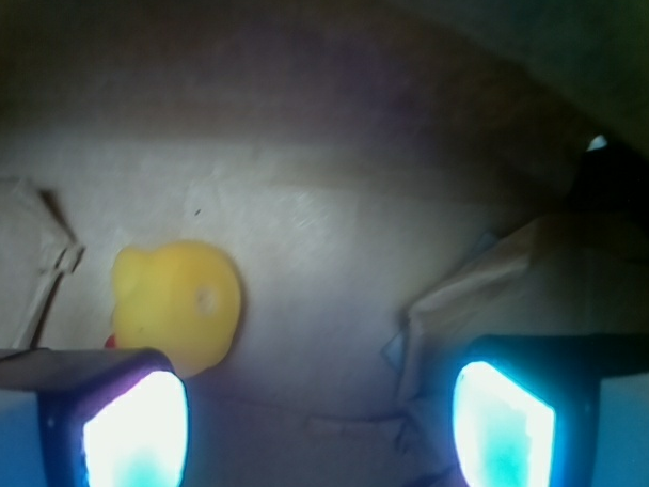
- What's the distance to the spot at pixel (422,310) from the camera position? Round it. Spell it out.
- Ten centimetres.
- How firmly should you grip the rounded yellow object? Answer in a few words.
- Gently, without squashing it
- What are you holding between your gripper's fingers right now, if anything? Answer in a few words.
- Nothing, the gripper is open
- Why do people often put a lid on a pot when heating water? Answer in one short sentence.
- A lid keeps the heat in, so the water boils sooner.
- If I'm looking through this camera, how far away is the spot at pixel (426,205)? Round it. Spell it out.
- Ten centimetres.
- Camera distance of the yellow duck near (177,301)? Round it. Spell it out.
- Seven centimetres.
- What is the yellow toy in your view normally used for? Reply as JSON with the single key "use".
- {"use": "playing, often in the bath"}
